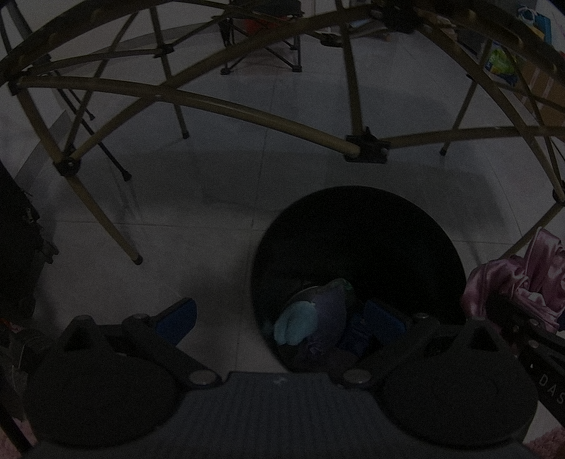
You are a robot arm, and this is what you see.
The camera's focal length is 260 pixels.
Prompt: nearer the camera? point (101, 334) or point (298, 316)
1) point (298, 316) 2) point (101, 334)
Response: 2) point (101, 334)

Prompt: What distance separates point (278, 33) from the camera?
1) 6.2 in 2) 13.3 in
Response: 1) 6.2 in

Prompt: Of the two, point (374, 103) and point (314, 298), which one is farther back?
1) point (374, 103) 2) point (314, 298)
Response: 1) point (374, 103)

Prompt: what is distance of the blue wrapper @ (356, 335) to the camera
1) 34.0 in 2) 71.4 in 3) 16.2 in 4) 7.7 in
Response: 3) 16.2 in

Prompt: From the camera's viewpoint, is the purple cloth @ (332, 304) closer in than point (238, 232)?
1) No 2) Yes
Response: 2) Yes

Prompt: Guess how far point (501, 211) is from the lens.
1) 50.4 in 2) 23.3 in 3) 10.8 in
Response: 2) 23.3 in

